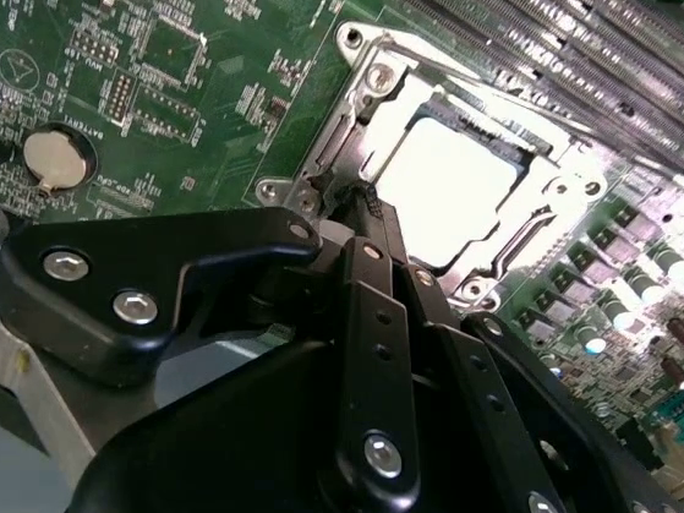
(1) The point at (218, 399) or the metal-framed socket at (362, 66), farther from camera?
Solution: The metal-framed socket at (362, 66).
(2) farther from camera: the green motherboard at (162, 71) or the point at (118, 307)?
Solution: The green motherboard at (162, 71).
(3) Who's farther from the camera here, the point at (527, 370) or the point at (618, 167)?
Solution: The point at (618, 167).
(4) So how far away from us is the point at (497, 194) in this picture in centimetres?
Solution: 16.0cm.
